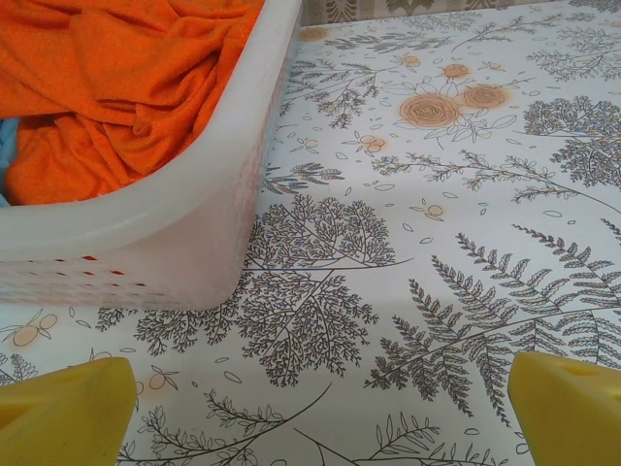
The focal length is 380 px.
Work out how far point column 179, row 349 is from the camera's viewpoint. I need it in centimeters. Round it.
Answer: 17 cm
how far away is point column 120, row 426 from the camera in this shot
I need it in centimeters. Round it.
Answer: 9 cm
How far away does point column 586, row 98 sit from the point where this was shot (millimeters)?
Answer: 250 mm
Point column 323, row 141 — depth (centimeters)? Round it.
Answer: 25 cm
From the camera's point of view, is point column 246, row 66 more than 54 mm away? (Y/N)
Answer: Y
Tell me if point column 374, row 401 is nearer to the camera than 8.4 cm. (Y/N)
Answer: N
